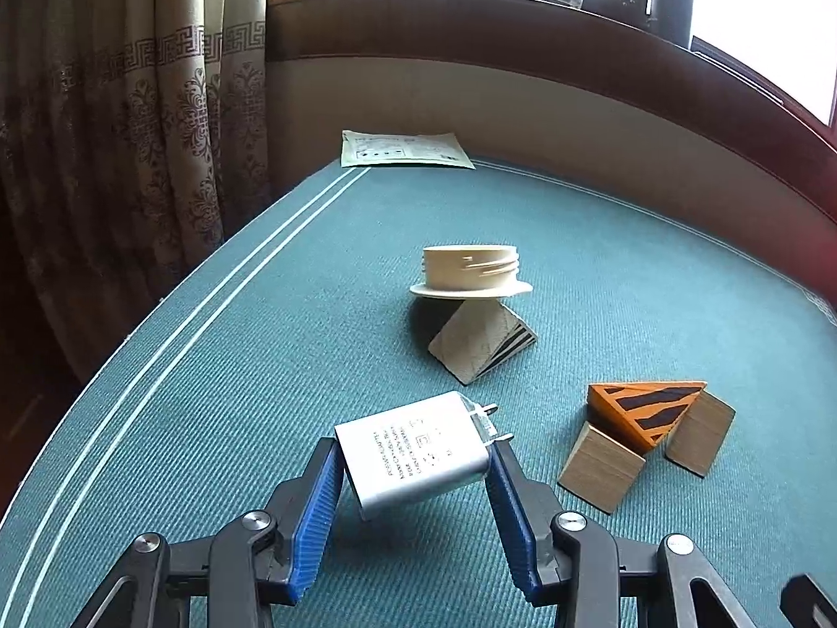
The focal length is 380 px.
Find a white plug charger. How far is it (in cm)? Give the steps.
Location: (420, 456)
Edge pixels: (406, 405), (436, 495)
Apparent size = sqrt((436 - 406)^2 + (495 - 405)^2) = 95 px
True size ≈ 3.0 cm
Depth = focal length * true size / apparent size = 380 * 3.0 / 95 = 12.0 cm
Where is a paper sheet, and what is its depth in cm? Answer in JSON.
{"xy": [403, 148], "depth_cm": 39.6}
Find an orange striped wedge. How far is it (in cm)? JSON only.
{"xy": [647, 412], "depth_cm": 13.6}
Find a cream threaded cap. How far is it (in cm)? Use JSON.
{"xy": [470, 273], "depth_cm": 17.7}
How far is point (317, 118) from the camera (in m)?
0.498
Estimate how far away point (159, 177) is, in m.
0.465
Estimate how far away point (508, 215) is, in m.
0.313
